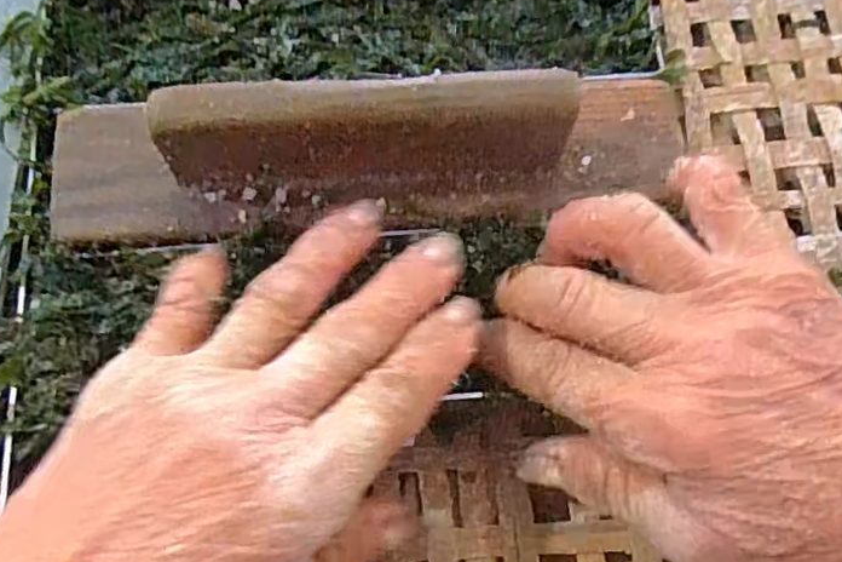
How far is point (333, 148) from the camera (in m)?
0.220
